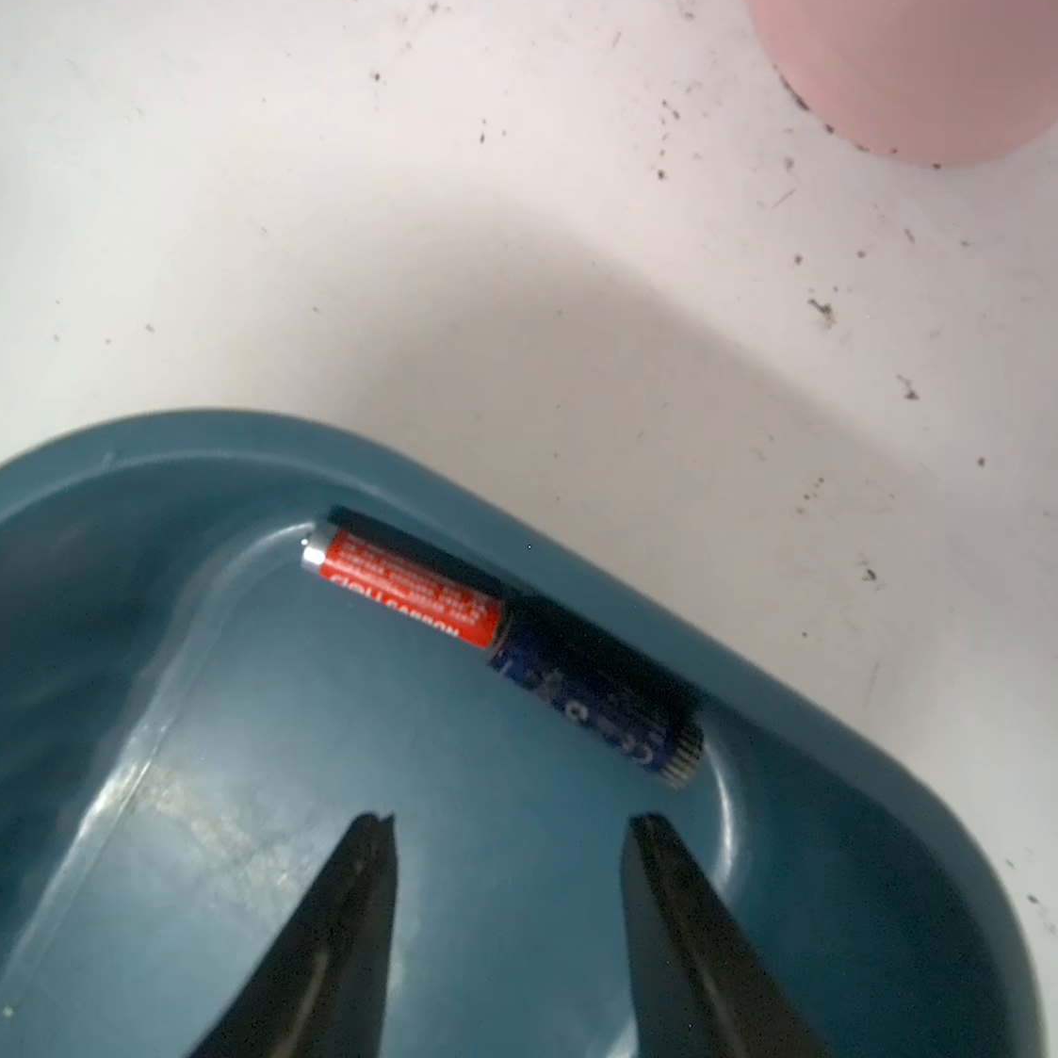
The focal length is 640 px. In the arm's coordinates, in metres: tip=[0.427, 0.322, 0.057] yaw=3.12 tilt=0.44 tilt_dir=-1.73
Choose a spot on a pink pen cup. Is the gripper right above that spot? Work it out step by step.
Pink pen cup: pixel (1008, 47)
Where the gripper would land: (484, 737)
Offset right in the picture: about 0.084 m
Offset up in the picture: about 0.120 m
Picture right, in the arm's axes = (cos(yaw), sin(yaw)) = (cos(3.12), sin(3.12)) = (-1.000, 0.022)
Picture up, in the arm's axes = (-sin(yaw), cos(yaw)) = (-0.022, -1.000)
Move = offset right * picture right + offset up * picture up = 0.084 * (-1.000, 0.022) + 0.120 * (-0.022, -1.000) = (-0.087, -0.118) m
New position = tip + move = (0.427, 0.322) + (-0.087, -0.118) = (0.340, 0.204) m
Length of the move = sqrt((-0.087)^2 + (-0.118)^2) = 0.147 m
Lined up (within 0.02 m)? 0.147 >= 0.02, so no
